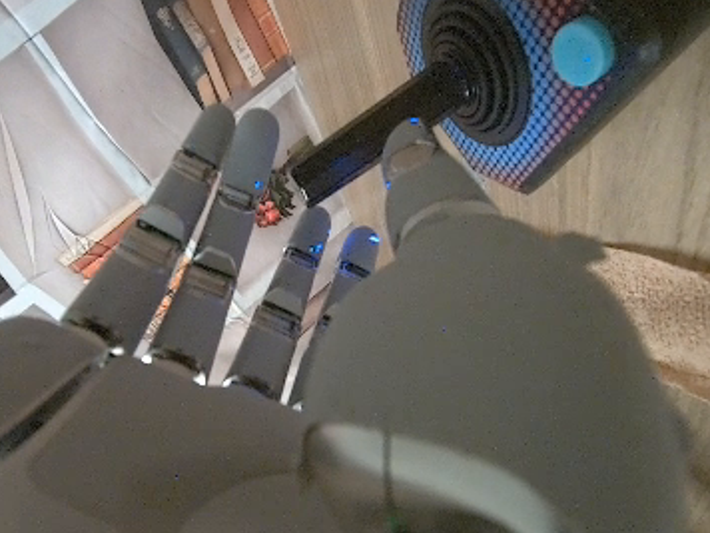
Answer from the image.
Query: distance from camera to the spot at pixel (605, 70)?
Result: 12.7 cm.
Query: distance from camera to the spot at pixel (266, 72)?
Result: 45.7 cm.
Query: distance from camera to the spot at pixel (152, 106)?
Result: 40.7 cm.
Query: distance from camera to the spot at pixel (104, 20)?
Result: 35.7 cm.
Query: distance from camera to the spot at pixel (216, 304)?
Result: 12.3 cm.
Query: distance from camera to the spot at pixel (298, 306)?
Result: 14.7 cm.
